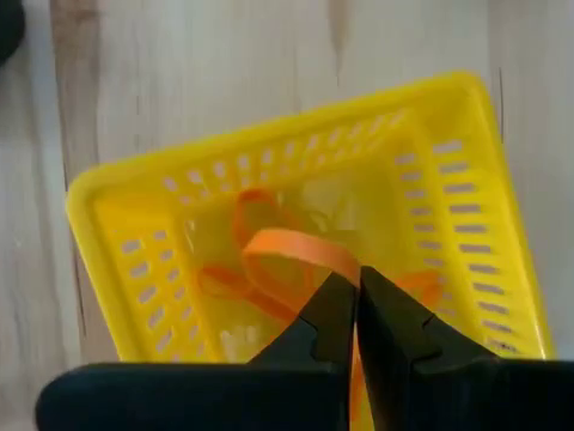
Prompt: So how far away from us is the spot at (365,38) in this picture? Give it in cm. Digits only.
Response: 15.8

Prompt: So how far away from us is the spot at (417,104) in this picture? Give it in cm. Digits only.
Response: 10.4

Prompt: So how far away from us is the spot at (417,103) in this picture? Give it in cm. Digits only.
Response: 10.4

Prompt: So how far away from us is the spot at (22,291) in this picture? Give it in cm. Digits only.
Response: 14.4

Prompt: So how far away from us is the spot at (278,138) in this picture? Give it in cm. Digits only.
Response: 9.8

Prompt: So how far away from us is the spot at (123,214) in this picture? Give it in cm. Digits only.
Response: 10.6

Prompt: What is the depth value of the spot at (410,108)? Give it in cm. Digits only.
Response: 10.5

